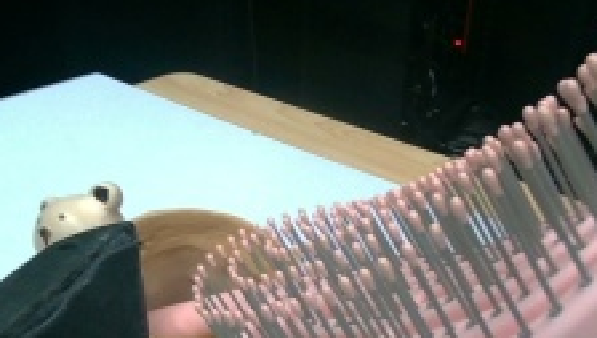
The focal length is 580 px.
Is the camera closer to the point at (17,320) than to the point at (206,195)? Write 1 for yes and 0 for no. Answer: 1
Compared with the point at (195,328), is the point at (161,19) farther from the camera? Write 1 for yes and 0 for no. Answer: 1
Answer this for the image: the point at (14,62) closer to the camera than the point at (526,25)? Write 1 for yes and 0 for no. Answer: 1
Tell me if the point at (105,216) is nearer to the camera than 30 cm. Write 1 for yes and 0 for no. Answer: 1
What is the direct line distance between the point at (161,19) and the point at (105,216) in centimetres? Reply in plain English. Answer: It comes to 130.2 cm.
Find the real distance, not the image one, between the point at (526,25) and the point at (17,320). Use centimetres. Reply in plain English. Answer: About 178.6 cm, straight-line.
